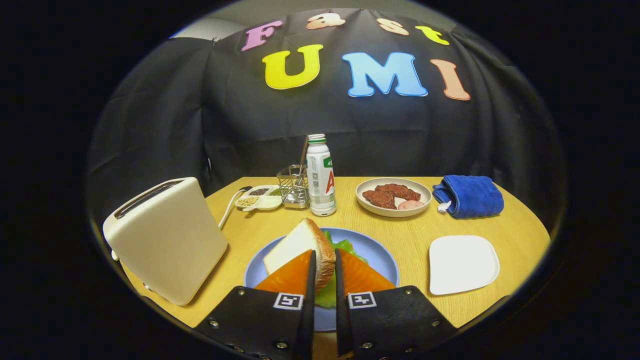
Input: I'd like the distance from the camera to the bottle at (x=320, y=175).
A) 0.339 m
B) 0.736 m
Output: A) 0.339 m
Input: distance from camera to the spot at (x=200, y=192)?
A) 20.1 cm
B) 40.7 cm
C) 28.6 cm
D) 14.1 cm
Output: A) 20.1 cm
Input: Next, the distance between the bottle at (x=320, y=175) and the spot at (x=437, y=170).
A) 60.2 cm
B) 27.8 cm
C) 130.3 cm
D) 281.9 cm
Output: A) 60.2 cm
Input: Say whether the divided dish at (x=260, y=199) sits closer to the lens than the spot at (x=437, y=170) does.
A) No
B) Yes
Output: B) Yes
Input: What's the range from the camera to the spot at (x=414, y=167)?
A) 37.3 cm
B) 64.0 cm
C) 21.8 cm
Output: B) 64.0 cm
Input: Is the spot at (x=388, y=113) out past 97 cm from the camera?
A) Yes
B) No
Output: B) No
